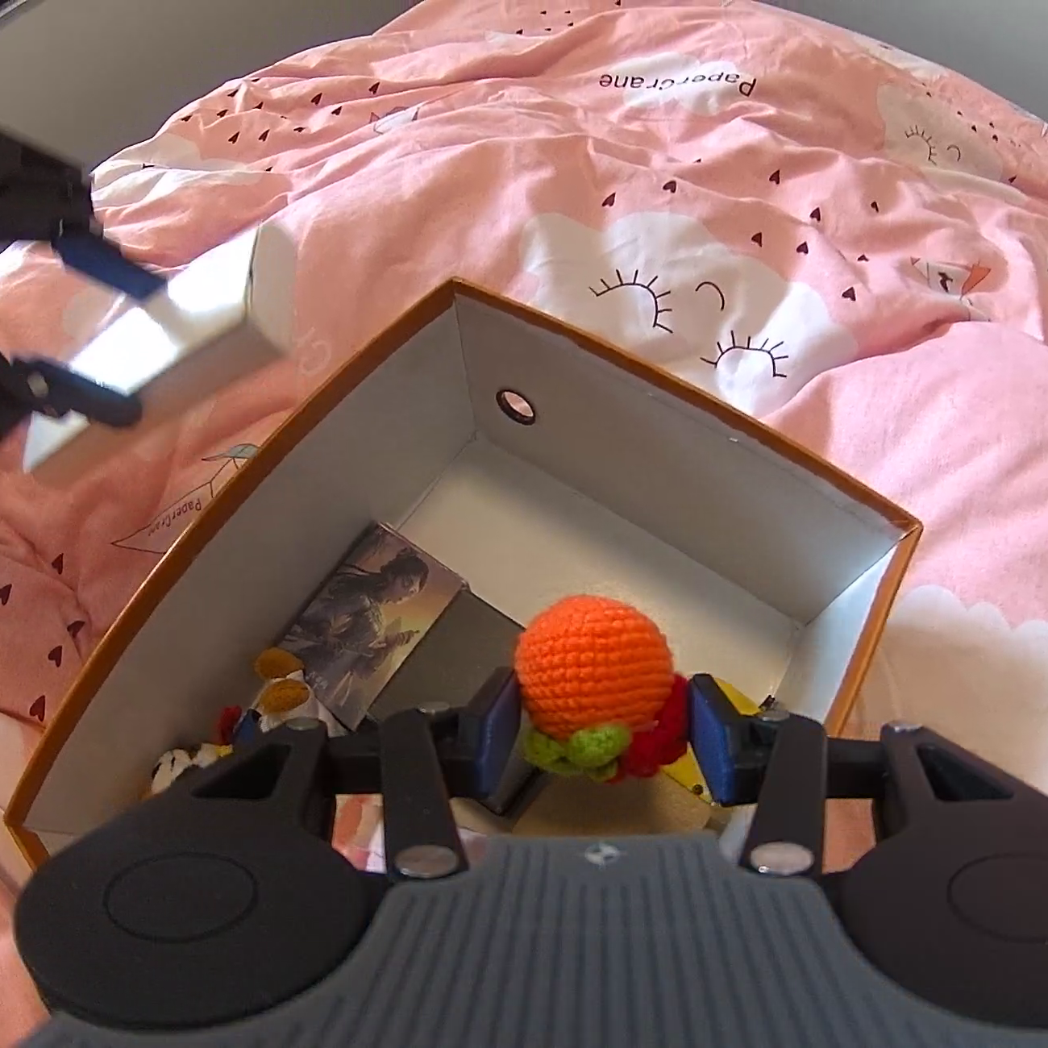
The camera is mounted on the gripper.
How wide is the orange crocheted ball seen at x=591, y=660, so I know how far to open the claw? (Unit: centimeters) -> About 3.5 cm.
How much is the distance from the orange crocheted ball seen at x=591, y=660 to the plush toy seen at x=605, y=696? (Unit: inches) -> ~0.3 in
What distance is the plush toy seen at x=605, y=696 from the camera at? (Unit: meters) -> The depth is 0.128 m.
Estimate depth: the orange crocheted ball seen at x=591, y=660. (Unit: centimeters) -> That's 13.0 cm.
